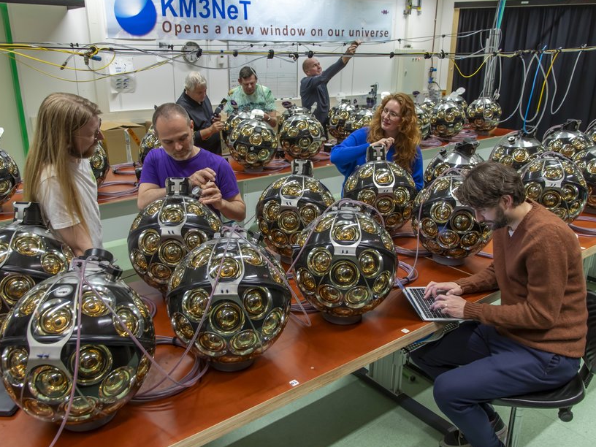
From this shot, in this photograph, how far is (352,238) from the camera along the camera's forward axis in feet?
5.42

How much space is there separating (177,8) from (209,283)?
6524 millimetres

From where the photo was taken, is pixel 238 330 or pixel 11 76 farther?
pixel 11 76

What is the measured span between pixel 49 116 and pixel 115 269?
80cm

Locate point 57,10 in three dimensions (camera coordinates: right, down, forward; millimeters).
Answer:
(-2957, -2616, 5991)

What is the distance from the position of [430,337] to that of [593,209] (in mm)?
1780

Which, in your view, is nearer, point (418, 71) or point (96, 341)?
point (96, 341)

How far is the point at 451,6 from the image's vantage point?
10.3 m

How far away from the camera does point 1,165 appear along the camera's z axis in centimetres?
288

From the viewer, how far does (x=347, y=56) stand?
4.88m

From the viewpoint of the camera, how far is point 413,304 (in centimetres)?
193

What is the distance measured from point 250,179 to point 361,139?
103 centimetres

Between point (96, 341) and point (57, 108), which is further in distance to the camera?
point (57, 108)

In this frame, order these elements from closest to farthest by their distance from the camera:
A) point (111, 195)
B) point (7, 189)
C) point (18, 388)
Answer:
point (18, 388), point (7, 189), point (111, 195)

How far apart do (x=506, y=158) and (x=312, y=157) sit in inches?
62.4

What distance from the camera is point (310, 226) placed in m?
1.83

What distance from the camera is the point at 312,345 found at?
1678mm

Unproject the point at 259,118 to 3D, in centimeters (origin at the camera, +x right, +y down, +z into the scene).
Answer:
(-30, -83, 388)

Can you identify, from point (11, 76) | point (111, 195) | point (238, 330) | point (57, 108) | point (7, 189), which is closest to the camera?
point (238, 330)

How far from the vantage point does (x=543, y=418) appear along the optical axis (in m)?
2.56

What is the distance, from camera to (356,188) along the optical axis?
2.43 metres

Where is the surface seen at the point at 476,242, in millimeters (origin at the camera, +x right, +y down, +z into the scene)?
(805, 87, 2232)

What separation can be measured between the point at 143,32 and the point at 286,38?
8.24ft
